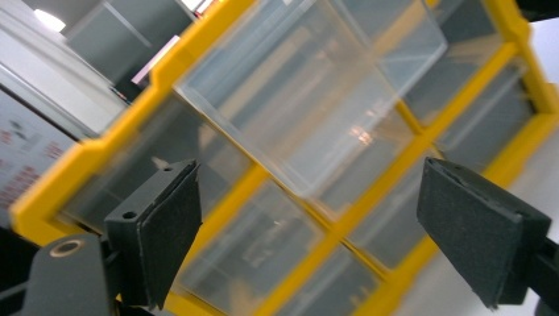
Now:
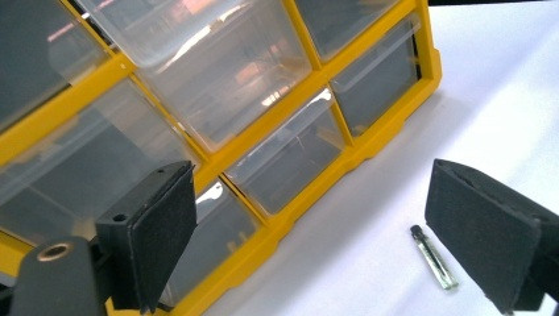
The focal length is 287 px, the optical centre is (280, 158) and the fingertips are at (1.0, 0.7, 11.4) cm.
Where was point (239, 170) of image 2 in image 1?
[358, 234]
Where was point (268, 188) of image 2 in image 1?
[385, 246]
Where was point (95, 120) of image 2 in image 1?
[251, 211]
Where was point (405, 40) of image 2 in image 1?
[510, 85]
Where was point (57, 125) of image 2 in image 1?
[227, 220]
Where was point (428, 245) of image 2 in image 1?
out of view
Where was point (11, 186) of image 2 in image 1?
[203, 266]
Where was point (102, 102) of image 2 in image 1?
[256, 198]
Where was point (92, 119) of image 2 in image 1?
[249, 211]
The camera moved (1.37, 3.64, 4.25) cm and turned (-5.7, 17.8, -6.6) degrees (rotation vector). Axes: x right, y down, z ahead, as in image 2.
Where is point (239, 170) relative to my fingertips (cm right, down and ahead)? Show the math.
In image 1: (358, 234)
Lens distortion: small
Corrected for the turn = (358, 234) rotated by (5.7, -17.8, 6.6) degrees = (259, 205)
Shift in y = 205 - 170 = 35 px
Pixels from centre = 205 - 158 = 47 px
Depth = (focal length * move down - pixels from centre * move ahead) / shift = (287 * 3.64 - 47 * 4.25) / 35 = (1044.68 - 199.75) / 35 = 844.93 / 35 = 24.1 cm
Right of the camera = (x - centre x) * depth / focal length = (239 - 280) * 24.1 / 287 = -3.4 cm
Down from the camera = (y - centre y) * depth / focal length = (170 - 158) * 24.1 / 287 = 1.0 cm
From the fingertips = (right, down, depth) - fingertips = (-3.4, 1.0, 24.1) - (1.0, 0.7, 11.4) = (-4.4, 0.3, 12.7) cm
If I closed now, would that point be between the fingertips? no
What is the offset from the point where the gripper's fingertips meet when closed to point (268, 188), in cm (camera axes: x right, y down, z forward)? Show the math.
In image 1: (385, 246)
Lens distortion: small
Corrected for the turn = (385, 246) rotated by (5.7, -17.8, 6.6) degrees = (282, 217)
Shift in y = 217 - 188 = 29 px
Pixels from centre = 217 - 158 = 59 px
Depth = (focal length * move down - pixels from centre * move ahead) / shift = (287 * 3.64 - 59 * 4.25) / 29 = (1044.68 - 250.75) / 29 = 793.93 / 29 = 27.4 cm
Right of the camera = (x - centre x) * depth / focal length = (268 - 280) * 27.4 / 287 = -1.1 cm
Down from the camera = (y - centre y) * depth / focal length = (188 - 158) * 27.4 / 287 = 2.9 cm
From the fingertips = (right, down, depth) - fingertips = (-1.1, 2.9, 27.4) - (1.0, 0.7, 11.4) = (-2.1, 2.2, 16.0) cm
If I closed now, would that point be between the fingertips? no
